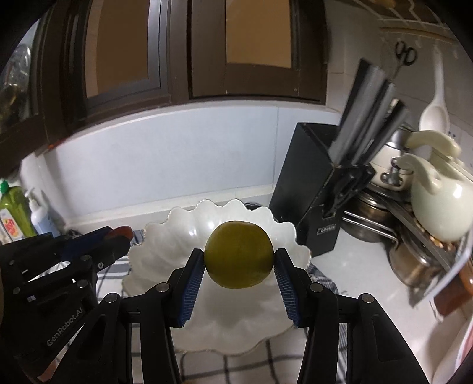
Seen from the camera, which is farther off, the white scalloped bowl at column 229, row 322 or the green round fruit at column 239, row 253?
white scalloped bowl
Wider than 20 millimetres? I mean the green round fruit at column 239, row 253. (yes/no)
Yes.
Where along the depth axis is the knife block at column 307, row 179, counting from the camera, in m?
0.251
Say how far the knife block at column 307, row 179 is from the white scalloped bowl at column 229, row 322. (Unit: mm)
235
